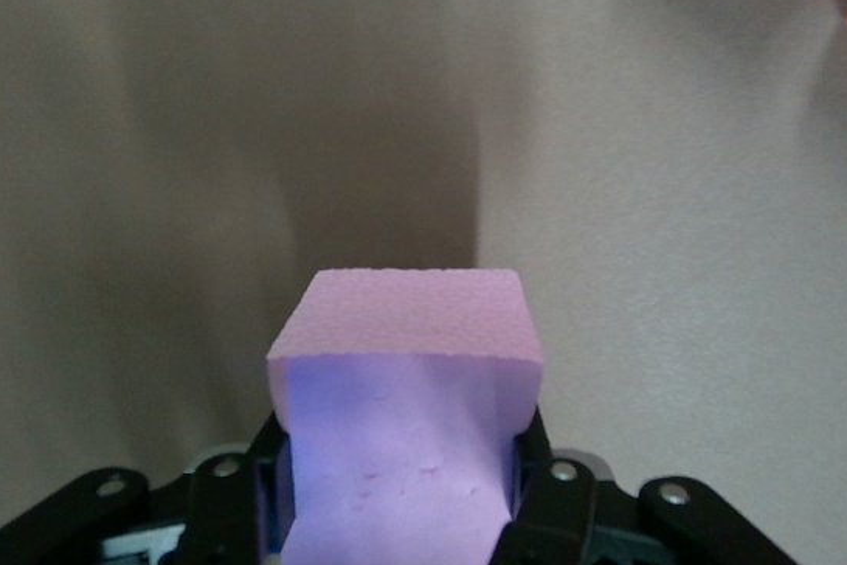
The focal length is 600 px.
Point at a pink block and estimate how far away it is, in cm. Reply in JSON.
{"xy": [404, 371], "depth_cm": 12.5}
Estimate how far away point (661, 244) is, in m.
0.218
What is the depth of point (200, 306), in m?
0.246
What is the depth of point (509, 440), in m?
0.128
